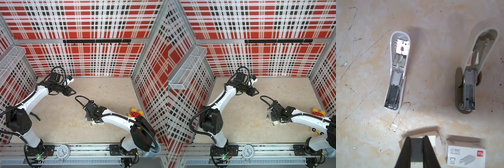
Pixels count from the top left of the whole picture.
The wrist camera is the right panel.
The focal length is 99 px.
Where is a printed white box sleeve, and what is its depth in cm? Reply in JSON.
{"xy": [465, 152], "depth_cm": 14.6}
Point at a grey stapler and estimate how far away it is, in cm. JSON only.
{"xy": [471, 77], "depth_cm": 13.6}
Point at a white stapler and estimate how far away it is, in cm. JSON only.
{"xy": [397, 72], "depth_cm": 15.2}
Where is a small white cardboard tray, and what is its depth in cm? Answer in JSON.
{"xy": [438, 143], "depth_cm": 15.2}
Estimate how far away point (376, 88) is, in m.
0.17
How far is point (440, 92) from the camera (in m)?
0.16
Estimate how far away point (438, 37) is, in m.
0.16
